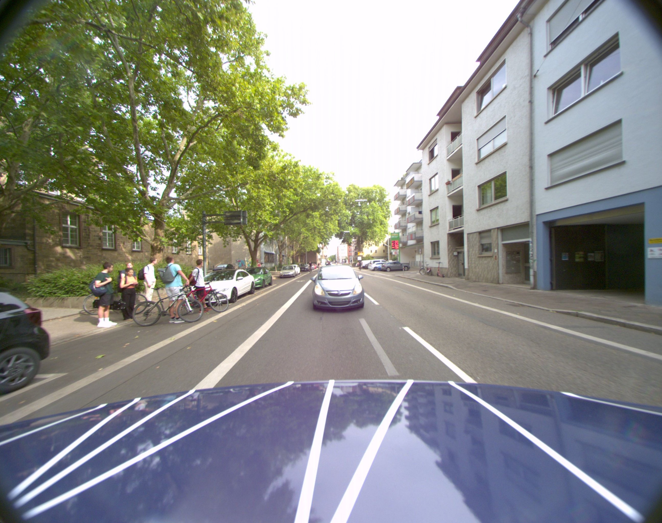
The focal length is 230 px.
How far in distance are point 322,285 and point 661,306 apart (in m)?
9.53

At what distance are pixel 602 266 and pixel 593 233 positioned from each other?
147cm

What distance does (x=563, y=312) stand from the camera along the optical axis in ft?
24.3

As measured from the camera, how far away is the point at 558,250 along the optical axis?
1010cm

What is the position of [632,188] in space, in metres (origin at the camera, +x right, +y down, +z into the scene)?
(9.05, -2.27, 7.01)

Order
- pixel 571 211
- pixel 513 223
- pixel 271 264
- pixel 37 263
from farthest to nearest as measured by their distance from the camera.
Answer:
1. pixel 271 264
2. pixel 37 263
3. pixel 513 223
4. pixel 571 211

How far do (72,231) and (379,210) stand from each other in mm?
63074

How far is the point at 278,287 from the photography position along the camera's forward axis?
16606 millimetres

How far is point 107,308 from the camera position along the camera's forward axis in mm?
6565

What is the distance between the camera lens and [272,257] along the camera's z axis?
52234 mm

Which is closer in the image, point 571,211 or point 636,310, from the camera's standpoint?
point 636,310

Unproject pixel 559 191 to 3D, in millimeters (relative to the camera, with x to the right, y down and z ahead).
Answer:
(9021, -2892, 9224)

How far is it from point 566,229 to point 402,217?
36225mm

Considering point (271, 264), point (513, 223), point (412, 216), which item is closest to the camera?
point (513, 223)

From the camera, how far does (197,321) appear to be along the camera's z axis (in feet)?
21.4

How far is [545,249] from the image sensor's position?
394 inches

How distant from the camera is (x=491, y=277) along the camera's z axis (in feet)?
43.8

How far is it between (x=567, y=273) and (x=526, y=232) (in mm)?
2372

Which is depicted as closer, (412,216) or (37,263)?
(37,263)

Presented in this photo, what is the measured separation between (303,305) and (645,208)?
11106 millimetres

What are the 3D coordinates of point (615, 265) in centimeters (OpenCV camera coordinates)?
(1252, 8, 1027)

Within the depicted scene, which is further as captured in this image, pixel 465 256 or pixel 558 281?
pixel 465 256

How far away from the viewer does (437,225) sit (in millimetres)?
19578
